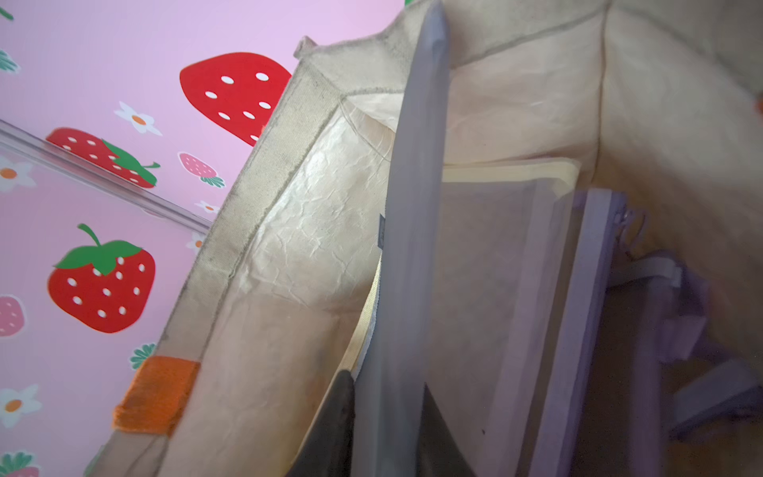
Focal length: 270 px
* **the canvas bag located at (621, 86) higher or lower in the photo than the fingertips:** Higher.
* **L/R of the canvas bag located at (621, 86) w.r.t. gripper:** Right.
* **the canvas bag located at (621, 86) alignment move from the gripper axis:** Right: 89 millimeters, then up: 89 millimeters.
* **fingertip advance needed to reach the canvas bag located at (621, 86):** 48 millimeters.
